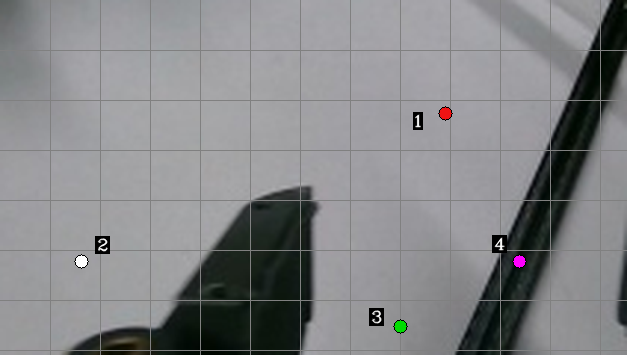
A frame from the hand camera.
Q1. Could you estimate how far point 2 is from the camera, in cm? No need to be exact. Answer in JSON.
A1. {"estimate_cm": 19}

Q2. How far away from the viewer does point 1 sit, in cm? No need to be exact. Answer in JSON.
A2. {"estimate_cm": 18}

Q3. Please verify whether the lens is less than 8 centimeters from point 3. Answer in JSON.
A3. {"estimate": false}

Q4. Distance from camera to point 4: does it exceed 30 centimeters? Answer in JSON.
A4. {"estimate": false}

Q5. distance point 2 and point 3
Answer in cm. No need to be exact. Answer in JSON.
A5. {"estimate_cm": 10}

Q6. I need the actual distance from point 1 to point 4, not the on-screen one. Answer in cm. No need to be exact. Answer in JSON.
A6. {"estimate_cm": 5}

